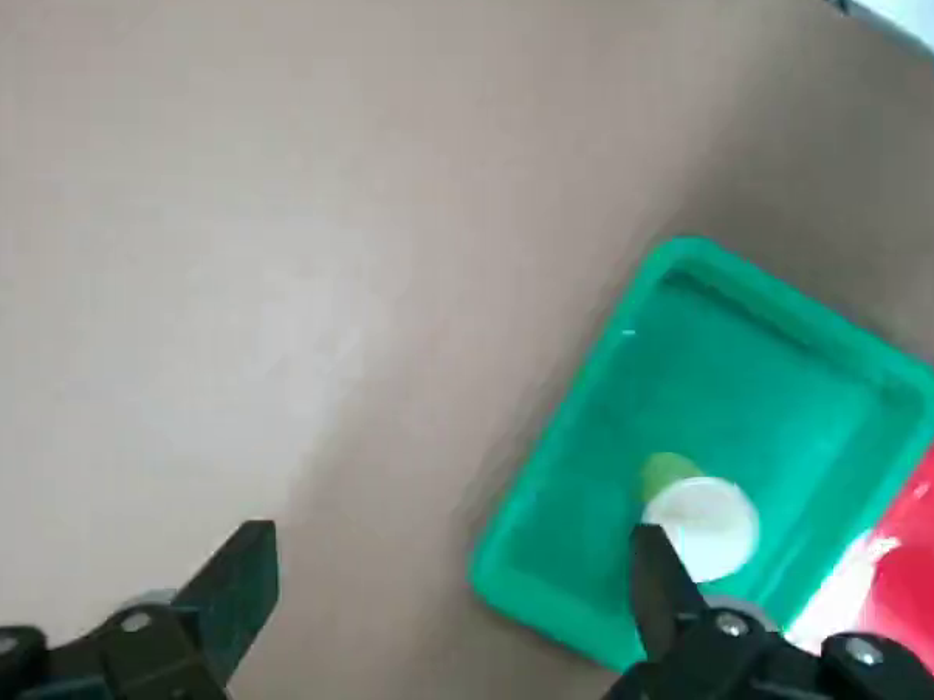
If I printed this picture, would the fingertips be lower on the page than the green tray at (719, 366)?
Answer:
yes
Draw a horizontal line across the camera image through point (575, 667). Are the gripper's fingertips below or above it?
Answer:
above
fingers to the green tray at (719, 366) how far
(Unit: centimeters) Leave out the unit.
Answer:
35.7
